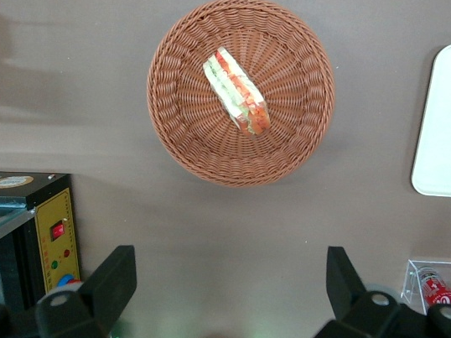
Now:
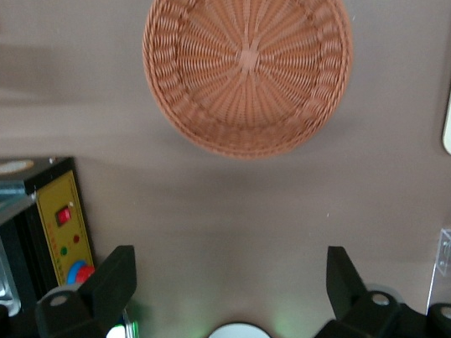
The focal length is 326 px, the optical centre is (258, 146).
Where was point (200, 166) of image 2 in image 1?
[191, 190]
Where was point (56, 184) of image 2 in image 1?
[53, 200]
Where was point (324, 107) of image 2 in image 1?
[308, 144]
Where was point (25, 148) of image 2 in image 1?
[24, 163]
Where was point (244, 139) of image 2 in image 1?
[233, 168]
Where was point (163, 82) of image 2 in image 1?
[162, 112]
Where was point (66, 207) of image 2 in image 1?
[60, 222]
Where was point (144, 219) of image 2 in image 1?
[133, 237]
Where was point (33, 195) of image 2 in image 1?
[33, 210]
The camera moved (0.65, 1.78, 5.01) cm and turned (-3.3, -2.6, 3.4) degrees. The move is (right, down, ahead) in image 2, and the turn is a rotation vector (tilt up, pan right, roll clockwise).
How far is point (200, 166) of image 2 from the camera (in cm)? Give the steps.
Same point in image 1: (191, 190)
Lens distortion: small
With the camera's turn undone = (191, 190) rotated by (3.3, 2.6, -3.4) degrees = (209, 174)
Shift in x = 209 - 200 = 9 px, too small to triangulate
Depth by eye ≈ 56.1 cm
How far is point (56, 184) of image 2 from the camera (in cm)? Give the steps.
Same point in image 1: (53, 200)
Lens distortion: small
With the camera's turn undone = (53, 200) rotated by (3.3, 2.6, -3.4) degrees = (78, 191)
Shift in x = 78 - 56 = 22 px
Pixels from centre = 78 - 258 = -180 px
Depth = (focal length × move right - pixels from centre × move ahead) / shift = (326 × 0.65 - (-180) × 5.01) / 22 = (211.9 - (-901.8)) / 22 = 1113.7 / 22 = 50.6 cm
